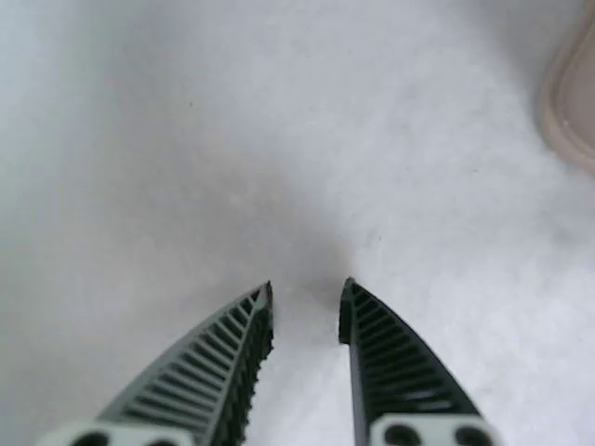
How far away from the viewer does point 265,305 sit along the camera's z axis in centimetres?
11.2

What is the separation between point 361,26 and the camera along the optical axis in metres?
0.127

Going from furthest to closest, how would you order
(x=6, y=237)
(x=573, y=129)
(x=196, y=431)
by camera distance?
(x=6, y=237) → (x=573, y=129) → (x=196, y=431)

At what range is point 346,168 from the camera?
0.130m

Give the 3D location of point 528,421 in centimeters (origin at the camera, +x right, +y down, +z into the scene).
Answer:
(7.0, 6.0, 12.8)

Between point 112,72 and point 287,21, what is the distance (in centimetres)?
5.9

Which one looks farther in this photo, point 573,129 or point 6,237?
point 6,237

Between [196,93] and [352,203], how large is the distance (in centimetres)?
6.0

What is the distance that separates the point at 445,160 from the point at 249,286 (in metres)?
0.072

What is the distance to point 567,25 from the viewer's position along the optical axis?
121mm

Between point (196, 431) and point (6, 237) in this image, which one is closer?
point (196, 431)

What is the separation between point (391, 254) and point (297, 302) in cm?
3.3

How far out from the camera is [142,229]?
0.451 ft

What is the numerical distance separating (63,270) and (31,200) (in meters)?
0.026

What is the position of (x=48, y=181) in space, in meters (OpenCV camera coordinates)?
(-0.082, -0.014, 0.140)

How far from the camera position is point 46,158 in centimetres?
13.9

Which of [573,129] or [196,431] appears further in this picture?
[573,129]

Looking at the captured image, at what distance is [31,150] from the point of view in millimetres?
140

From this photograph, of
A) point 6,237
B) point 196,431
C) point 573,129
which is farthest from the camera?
point 6,237

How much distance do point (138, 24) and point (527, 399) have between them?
168 mm

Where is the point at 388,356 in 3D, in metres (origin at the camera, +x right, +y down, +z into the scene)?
(0.021, 0.030, 0.096)

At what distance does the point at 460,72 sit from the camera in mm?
125

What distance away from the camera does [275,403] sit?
136 millimetres
